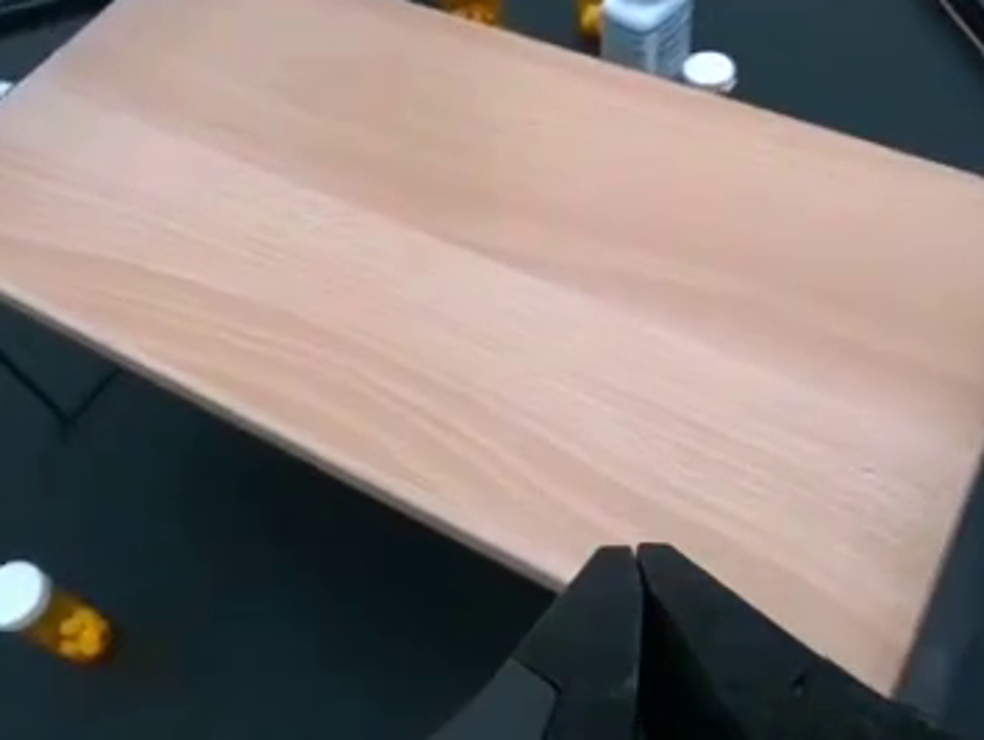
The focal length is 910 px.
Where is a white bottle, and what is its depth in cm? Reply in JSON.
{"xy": [646, 12], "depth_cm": 50.1}
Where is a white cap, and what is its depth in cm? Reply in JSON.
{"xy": [18, 588], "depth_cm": 35.2}
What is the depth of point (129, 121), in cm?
35.8
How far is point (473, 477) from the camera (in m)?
0.27
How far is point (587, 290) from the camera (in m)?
0.30
